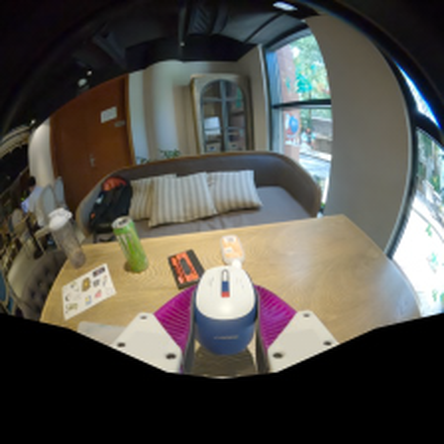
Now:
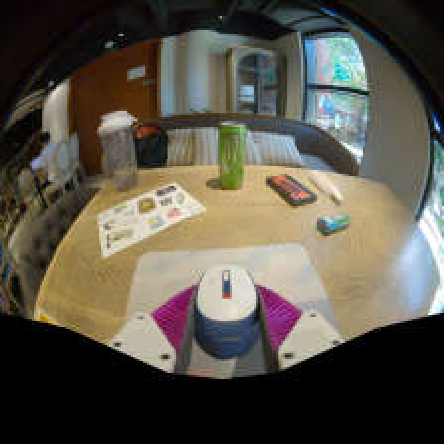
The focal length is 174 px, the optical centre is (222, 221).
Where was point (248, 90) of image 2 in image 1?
[213, 122]
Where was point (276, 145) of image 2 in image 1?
[230, 185]
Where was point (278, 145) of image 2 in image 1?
[232, 185]
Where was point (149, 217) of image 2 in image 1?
[86, 295]
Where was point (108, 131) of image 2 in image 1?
[54, 230]
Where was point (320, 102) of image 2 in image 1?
[285, 121]
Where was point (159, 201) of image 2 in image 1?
[93, 281]
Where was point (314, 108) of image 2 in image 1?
[280, 129]
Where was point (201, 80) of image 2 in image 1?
[168, 117]
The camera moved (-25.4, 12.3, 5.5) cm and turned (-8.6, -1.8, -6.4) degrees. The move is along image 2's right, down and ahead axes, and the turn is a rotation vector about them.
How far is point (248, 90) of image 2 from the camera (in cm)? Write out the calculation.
Match in image 1: (213, 122)
Lens distortion: too large to triangulate
Estimated depth ≈ 188.6 cm
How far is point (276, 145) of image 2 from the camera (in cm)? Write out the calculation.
Match in image 1: (230, 185)
Lens distortion: too large to triangulate
Estimated depth ≈ 112.1 cm
